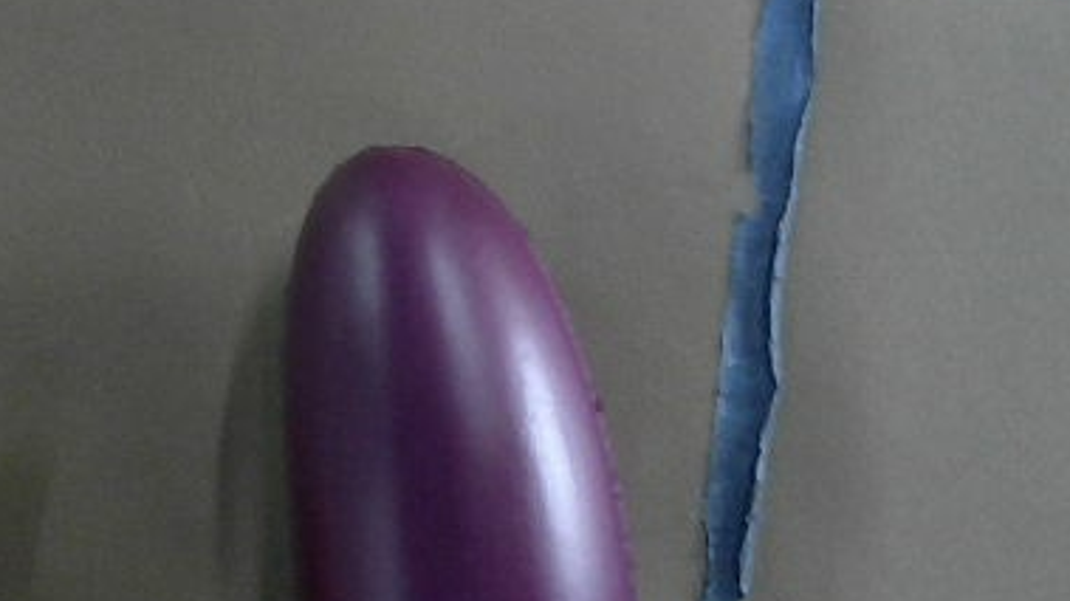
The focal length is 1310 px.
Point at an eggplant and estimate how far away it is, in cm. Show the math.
Location: (464, 543)
Opposite edges: (293, 495), (614, 476)
Span in the image = sqrt((614 - 293)**2 + (495 - 476)**2) = 322 px
Physical span ~ 4.1 cm
Distance = focal length * physical span / span in the image = 1310 * 4.1 / 322 = 16.7 cm
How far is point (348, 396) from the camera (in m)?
0.158
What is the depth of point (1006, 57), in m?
0.202
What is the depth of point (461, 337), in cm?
15.8
